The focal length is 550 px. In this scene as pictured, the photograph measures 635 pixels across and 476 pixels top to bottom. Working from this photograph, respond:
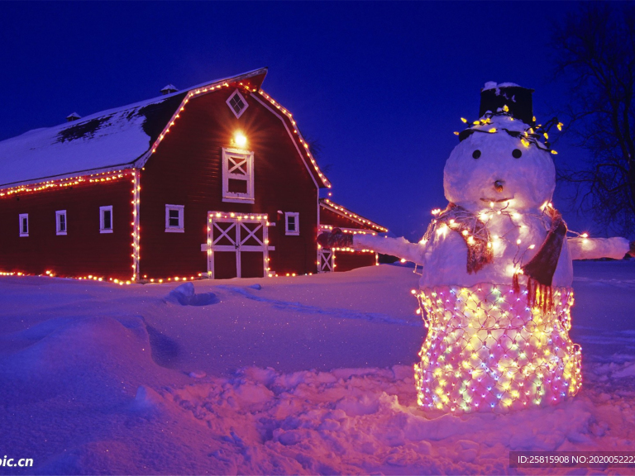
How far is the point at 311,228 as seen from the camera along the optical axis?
18227mm

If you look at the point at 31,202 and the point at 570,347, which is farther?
the point at 31,202

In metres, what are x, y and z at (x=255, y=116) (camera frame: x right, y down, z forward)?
(-1.91, -3.69, 16.75)

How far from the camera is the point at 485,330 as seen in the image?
4.09 meters

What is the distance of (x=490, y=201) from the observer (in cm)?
426

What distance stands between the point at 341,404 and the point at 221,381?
1.12 meters

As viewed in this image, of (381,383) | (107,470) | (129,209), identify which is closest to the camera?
(107,470)

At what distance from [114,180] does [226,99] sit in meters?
4.06

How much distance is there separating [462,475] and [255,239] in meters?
13.7

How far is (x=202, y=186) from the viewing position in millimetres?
15386

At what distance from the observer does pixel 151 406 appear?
3508mm

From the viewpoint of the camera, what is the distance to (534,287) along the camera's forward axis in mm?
4036

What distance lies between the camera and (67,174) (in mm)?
15389

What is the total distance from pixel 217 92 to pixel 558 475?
14.3 m

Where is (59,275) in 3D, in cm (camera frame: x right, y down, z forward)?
(-772, 112, 1608)

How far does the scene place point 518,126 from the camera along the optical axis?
4355 millimetres

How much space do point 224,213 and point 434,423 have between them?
41.3ft

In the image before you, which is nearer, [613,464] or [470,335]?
[613,464]

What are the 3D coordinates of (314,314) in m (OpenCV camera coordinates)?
(-0.05, 1.19, 8.62)

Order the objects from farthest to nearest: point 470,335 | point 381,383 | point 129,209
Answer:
point 129,209
point 381,383
point 470,335

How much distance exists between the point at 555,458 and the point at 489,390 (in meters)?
0.63

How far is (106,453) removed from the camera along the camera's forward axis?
281 centimetres

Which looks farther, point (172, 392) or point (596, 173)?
point (596, 173)
